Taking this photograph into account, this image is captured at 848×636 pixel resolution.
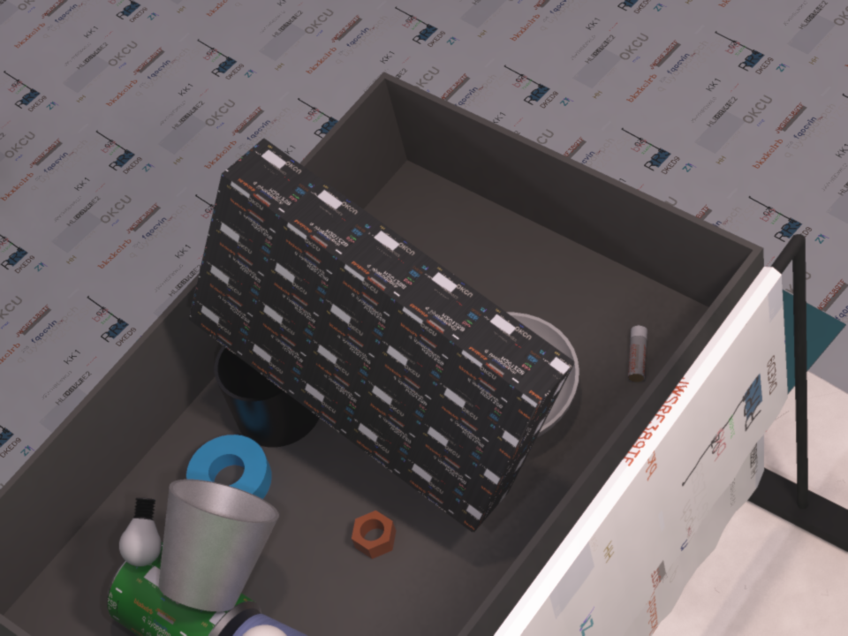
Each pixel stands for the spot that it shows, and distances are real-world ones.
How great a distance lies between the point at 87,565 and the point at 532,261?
479 mm

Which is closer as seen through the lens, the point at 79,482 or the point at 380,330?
the point at 380,330

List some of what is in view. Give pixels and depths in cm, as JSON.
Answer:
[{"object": "nut", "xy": [368, 526], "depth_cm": 160.9}, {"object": "bulb", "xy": [141, 535], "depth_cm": 152.6}]

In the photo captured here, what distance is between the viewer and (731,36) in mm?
2975

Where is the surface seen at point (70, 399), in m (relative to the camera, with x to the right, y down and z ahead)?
(-0.513, 0.118, 2.788)

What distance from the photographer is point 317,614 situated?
1578 millimetres

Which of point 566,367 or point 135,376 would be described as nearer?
point 566,367

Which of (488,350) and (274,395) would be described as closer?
(488,350)

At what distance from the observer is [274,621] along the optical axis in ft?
4.980

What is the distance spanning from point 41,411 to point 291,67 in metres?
0.708

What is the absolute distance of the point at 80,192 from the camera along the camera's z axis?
301.7cm

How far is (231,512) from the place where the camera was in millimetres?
1530

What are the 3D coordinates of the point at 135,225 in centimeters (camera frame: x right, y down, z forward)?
(-44.4, -14.2, 295.8)

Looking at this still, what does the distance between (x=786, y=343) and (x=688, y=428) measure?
46.0 centimetres

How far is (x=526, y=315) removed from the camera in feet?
5.457

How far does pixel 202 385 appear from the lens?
1724 millimetres

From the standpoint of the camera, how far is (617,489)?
117.4 cm

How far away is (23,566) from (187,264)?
51.50 inches
